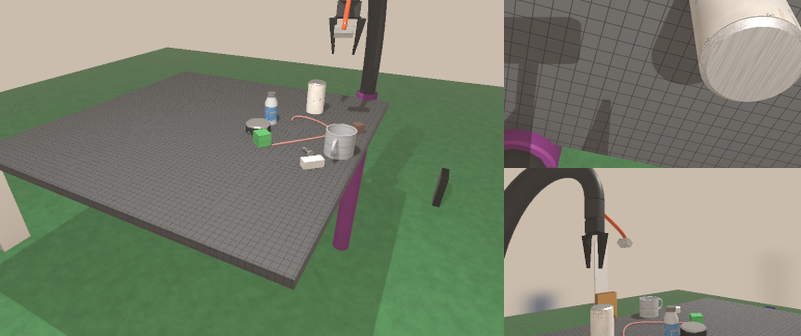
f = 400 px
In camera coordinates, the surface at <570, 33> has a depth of 373 millimeters.
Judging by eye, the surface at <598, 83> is 414 millimeters from the camera.
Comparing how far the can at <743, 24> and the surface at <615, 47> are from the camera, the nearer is the can at <743, 24>.
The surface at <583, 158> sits 1882 millimeters from the camera.
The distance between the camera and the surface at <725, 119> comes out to 448 millimeters.
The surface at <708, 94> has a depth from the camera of 424 millimeters.
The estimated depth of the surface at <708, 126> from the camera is 455 millimeters.
